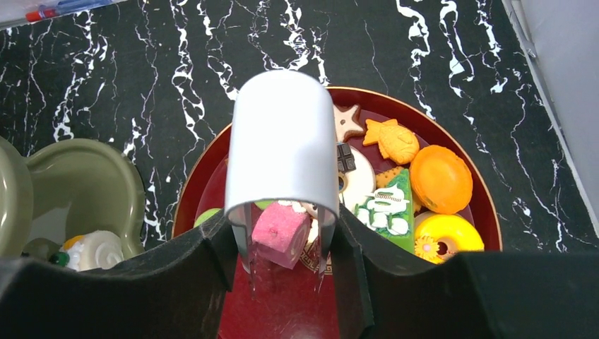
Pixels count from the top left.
Which direction, left or right, do you sweep the yellow donut at (448, 229) to get it farther from the gripper, as the camera sees it?
[A] right
[B] left
A
Suppose a robot must pull the yellow donut at (448, 229), not push it, so it ends up further off-centre in the image. Which side of the yellow donut at (448, 229) should the gripper hold, left or right?
[A] right
[B] left
A
